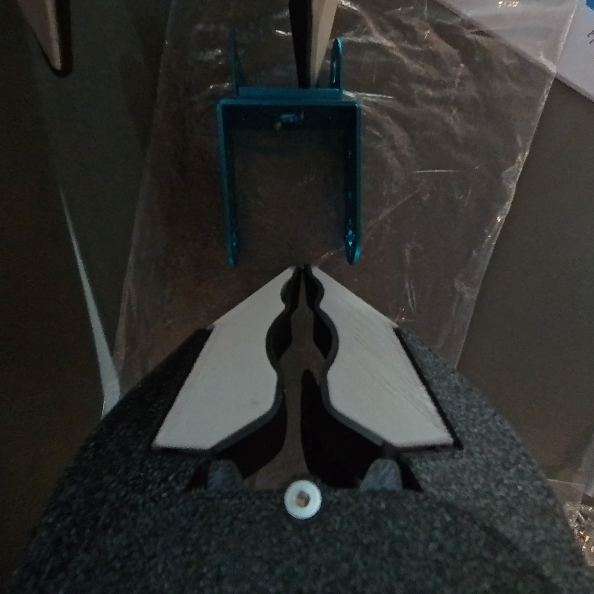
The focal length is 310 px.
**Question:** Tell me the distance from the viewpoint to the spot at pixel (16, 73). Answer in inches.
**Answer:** The spot at pixel (16, 73) is at a depth of 5.4 inches.

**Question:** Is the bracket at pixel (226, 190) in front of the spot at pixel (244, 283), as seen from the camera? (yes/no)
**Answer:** yes

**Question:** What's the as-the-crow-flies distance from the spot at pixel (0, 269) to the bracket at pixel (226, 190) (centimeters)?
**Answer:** The 3D distance between the spot at pixel (0, 269) and the bracket at pixel (226, 190) comes to 11.4 centimeters.

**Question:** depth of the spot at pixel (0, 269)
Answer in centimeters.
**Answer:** From where the picture was taken, the spot at pixel (0, 269) is about 14.8 centimeters away.

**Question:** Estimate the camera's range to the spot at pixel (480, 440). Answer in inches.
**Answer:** The camera is separated from the spot at pixel (480, 440) by 2.5 inches.

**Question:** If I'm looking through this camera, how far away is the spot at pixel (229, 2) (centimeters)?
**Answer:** The spot at pixel (229, 2) is at a depth of 13.7 centimeters.

